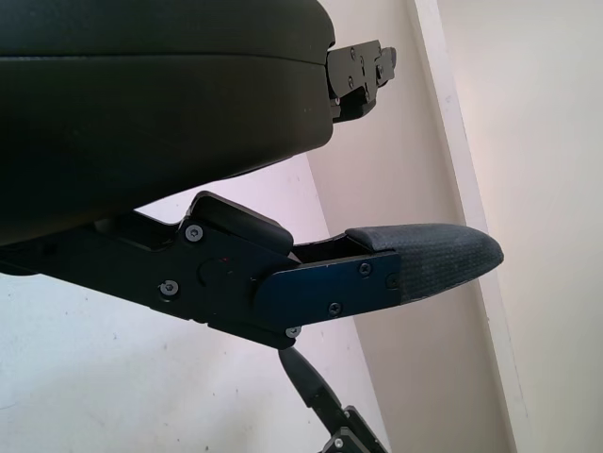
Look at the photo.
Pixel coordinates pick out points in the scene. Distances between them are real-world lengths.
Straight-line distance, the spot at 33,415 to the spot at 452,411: 26.8 in.
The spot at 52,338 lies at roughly 7.9 in from the camera.
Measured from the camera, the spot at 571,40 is 20.0 in away.
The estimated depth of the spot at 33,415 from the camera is 7.3 in.
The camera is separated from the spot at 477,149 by 22.7 in.
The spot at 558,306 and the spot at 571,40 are 16.2 in apart.
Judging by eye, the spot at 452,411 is 26.3 in from the camera.
